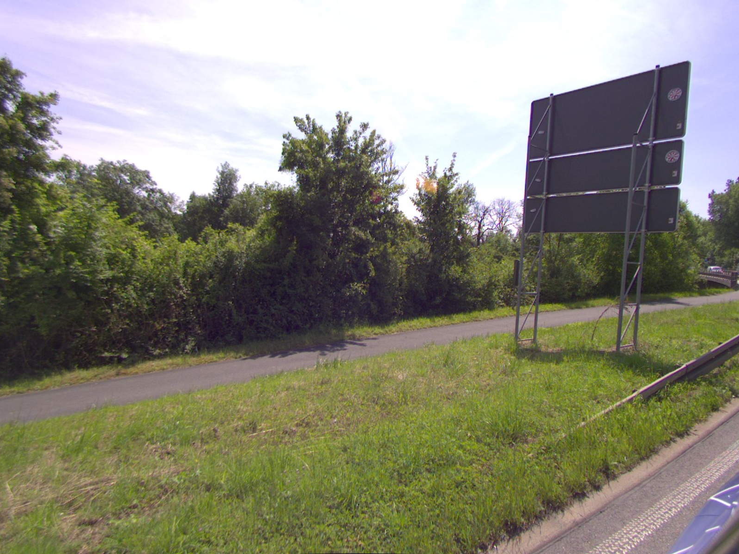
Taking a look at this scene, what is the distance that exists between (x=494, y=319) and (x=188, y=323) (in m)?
9.68

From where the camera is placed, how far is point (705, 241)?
2922 cm

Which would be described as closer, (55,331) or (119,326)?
(55,331)

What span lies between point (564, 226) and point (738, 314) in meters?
9.15

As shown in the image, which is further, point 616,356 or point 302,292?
point 302,292

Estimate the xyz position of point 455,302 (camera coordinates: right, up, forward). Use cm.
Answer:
(323, -93, 1747)

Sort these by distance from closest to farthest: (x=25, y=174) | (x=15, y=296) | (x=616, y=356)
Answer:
(x=616, y=356)
(x=15, y=296)
(x=25, y=174)

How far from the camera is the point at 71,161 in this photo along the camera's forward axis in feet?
36.2

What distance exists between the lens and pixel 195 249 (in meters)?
12.7

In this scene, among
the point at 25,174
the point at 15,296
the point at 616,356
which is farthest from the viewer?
the point at 25,174

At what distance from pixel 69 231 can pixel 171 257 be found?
2708 millimetres

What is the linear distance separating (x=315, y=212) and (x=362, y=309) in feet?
10.6

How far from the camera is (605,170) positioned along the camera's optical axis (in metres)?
9.06

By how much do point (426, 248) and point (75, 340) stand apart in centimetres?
1086

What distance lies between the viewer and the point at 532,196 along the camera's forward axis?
33.5ft

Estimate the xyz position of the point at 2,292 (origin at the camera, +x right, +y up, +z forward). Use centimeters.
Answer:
(-776, -31, 948)

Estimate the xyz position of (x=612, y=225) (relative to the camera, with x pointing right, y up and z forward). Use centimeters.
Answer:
(464, 96, 890)

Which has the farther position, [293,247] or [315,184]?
[315,184]

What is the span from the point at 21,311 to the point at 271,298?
5.60 meters

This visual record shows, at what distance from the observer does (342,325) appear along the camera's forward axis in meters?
13.6

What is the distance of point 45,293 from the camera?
9.82 metres

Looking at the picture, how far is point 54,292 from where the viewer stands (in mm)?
9813

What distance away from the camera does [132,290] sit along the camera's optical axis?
10.9 metres
